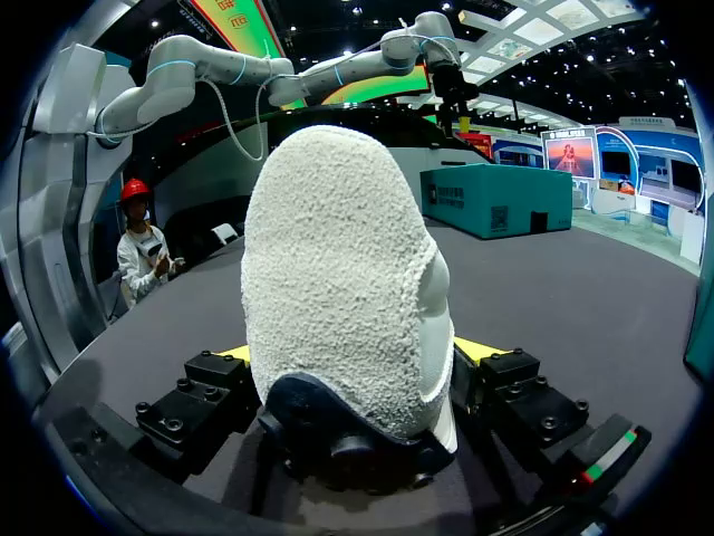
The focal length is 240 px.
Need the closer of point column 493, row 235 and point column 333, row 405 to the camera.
Point column 333, row 405
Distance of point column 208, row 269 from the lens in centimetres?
40.9 centimeters
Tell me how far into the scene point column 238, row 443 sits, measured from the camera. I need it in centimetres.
7.9 centimeters
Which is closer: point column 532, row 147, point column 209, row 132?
Point column 209, row 132
